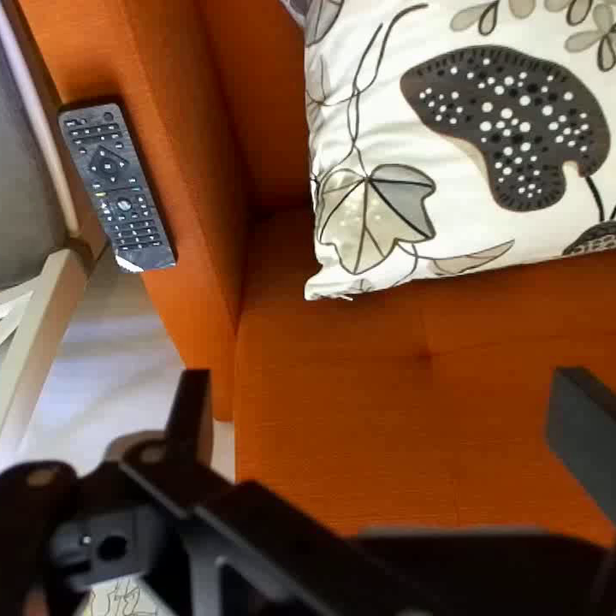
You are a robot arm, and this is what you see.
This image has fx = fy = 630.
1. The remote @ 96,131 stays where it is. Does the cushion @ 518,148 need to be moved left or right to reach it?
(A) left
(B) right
(A)
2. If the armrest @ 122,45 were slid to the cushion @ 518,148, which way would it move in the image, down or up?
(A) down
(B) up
(A)
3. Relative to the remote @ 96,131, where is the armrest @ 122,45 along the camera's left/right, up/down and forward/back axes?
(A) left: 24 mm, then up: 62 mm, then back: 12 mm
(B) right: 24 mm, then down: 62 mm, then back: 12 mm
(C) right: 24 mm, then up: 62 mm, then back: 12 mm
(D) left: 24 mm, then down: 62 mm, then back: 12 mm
(C)
